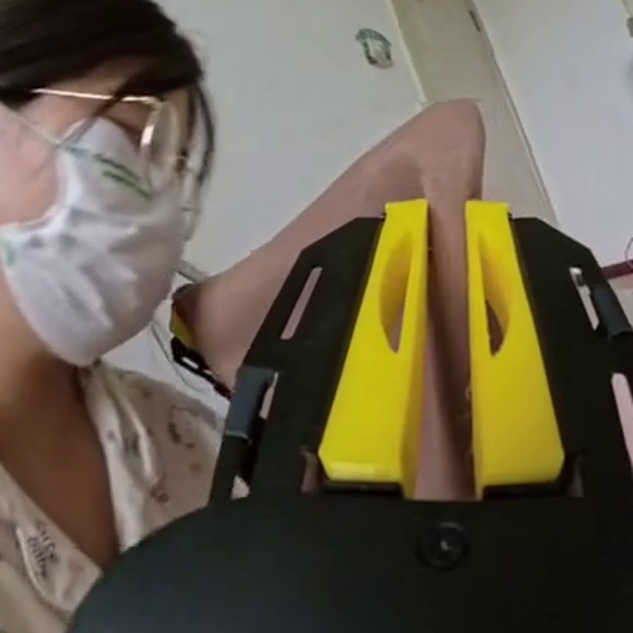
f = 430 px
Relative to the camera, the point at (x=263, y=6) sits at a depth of five feet.
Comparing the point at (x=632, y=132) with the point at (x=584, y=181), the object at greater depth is the point at (x=584, y=181).
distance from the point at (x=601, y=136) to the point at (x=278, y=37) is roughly eight feet
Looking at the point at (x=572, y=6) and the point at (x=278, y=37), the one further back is the point at (x=572, y=6).
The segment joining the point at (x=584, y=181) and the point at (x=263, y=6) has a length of nine feet.
